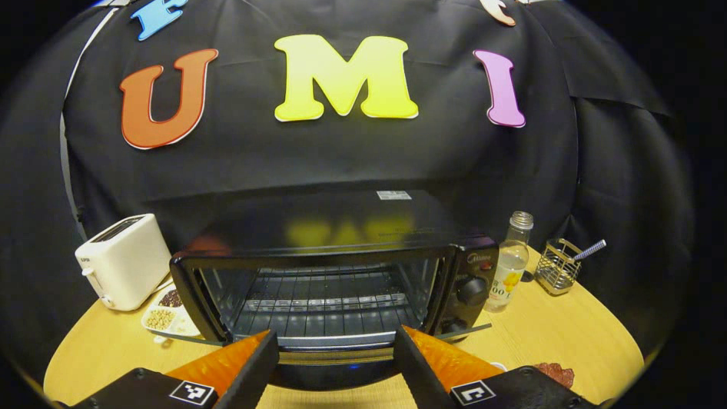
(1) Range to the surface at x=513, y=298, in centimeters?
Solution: Approximately 35.2 cm
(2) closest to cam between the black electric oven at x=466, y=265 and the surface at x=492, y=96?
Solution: The black electric oven at x=466, y=265
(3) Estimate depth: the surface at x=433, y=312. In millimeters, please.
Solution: Approximately 225 mm
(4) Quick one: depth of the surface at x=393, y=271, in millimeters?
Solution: Approximately 389 mm
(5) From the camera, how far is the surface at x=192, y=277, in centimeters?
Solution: Approximately 17.9 cm
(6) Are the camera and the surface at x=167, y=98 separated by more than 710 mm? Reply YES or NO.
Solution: NO
